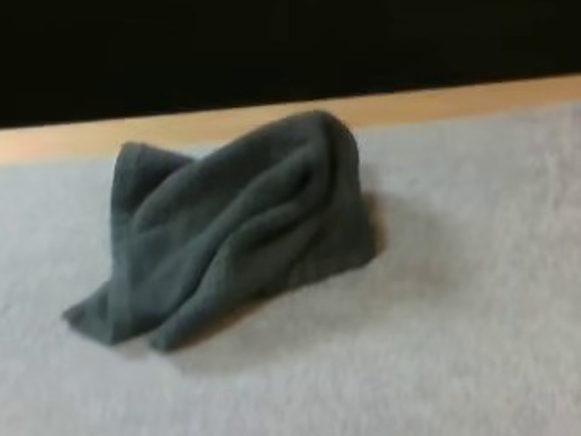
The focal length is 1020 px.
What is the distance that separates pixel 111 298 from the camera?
2.056 feet

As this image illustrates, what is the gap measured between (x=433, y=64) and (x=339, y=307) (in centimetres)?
73.3

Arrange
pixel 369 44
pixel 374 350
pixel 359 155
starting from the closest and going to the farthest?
1. pixel 374 350
2. pixel 359 155
3. pixel 369 44

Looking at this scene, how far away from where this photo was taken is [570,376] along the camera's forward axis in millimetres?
540

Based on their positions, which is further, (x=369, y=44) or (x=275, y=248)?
(x=369, y=44)

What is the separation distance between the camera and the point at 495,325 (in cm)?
57.9

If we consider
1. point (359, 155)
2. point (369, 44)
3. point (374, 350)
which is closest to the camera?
point (374, 350)

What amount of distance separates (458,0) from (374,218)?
67.3 cm

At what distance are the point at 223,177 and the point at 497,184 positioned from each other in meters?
0.184

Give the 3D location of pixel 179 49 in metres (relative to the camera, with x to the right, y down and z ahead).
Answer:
(-0.141, -0.213, 1.314)

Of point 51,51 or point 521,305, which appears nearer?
point 521,305

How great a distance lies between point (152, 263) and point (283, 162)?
105mm

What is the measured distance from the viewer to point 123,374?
0.592 m

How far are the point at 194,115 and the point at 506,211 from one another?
274 millimetres

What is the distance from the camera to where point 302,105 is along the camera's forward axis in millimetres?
825

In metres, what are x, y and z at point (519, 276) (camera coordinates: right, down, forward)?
(0.136, 0.035, 0.610)

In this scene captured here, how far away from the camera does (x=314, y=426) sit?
53.8cm

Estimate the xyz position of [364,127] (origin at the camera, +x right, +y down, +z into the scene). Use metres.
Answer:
(0.055, -0.068, 0.768)

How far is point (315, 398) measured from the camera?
55.5cm

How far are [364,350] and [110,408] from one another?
14.7cm

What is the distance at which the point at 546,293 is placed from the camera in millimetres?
594

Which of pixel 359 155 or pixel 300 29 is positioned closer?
pixel 359 155

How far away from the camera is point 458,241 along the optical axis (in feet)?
2.116
